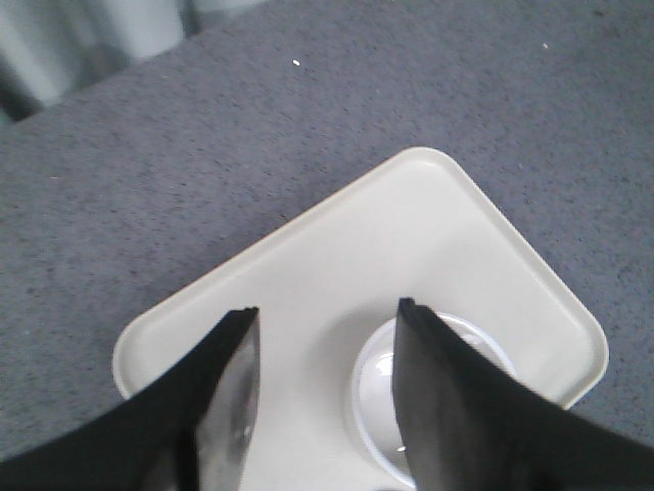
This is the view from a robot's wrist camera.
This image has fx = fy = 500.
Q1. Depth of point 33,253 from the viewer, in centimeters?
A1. 37.6 cm from the camera.

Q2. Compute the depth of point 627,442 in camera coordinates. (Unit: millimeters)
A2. It's 64 mm away.

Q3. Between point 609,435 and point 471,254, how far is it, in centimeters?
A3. Just about 34.4 cm.

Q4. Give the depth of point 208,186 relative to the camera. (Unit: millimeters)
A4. That's 408 mm.

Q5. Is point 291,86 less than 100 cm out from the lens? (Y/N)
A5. Y

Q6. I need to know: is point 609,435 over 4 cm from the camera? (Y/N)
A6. Y

